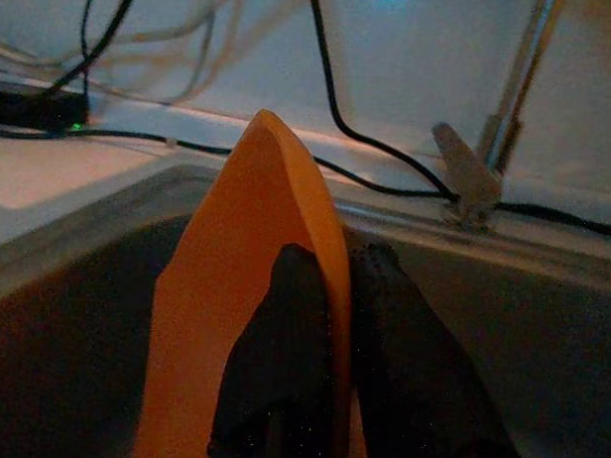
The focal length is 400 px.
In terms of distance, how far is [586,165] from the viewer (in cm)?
35.6

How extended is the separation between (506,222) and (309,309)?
0.335m

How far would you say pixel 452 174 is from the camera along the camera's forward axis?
12.01 inches

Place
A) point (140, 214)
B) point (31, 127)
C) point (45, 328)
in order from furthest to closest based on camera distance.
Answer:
point (31, 127) → point (140, 214) → point (45, 328)

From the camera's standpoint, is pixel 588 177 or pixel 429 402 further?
pixel 588 177

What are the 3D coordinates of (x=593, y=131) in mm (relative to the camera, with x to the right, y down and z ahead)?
(253, -86, 342)

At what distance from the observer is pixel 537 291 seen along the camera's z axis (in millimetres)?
298

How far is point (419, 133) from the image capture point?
377 millimetres

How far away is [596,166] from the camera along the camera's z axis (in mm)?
354

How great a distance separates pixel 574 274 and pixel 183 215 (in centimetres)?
30.0

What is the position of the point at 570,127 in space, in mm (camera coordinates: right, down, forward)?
(235, -90, 345)

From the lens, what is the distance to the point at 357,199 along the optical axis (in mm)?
358

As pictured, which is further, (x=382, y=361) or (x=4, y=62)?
(x=4, y=62)

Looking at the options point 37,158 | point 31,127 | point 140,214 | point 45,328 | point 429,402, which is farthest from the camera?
point 31,127

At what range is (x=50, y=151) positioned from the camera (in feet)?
1.195

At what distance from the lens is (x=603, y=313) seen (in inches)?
11.32

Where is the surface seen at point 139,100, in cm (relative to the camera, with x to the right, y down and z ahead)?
(-18.4, -14.2, 43.5)

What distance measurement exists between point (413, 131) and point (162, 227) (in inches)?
9.64

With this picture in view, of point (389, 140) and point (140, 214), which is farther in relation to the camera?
point (389, 140)

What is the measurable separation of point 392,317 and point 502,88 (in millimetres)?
345

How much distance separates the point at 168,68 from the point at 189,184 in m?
0.159

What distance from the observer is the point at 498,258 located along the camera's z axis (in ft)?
1.000

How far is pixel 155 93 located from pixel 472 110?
32.8 cm
